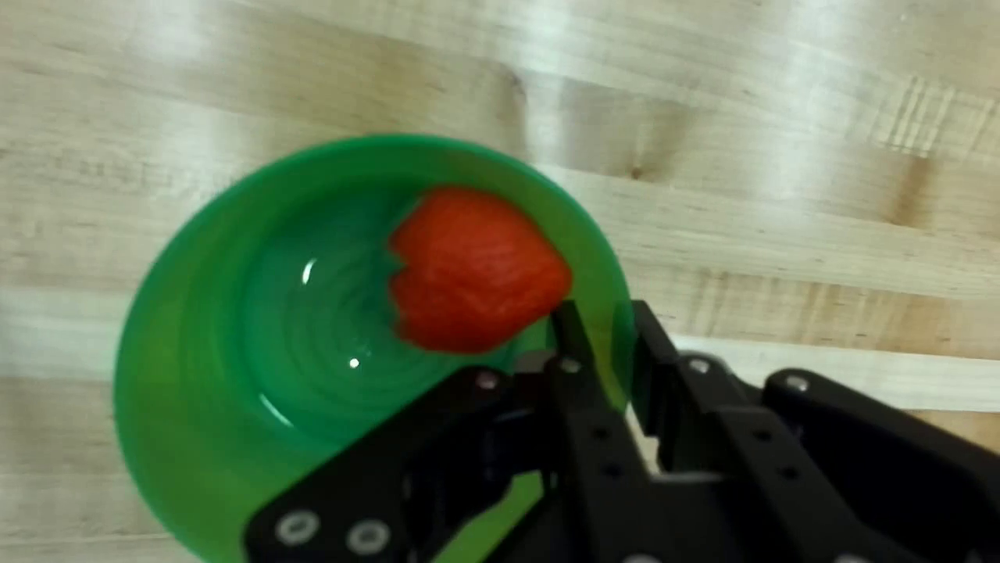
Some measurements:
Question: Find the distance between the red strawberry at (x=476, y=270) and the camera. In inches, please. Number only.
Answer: 5.6

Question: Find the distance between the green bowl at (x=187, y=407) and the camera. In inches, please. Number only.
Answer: 5.7

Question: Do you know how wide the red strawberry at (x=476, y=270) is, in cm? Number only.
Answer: 4.4

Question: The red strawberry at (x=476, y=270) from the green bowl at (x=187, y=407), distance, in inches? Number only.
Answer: 3.2

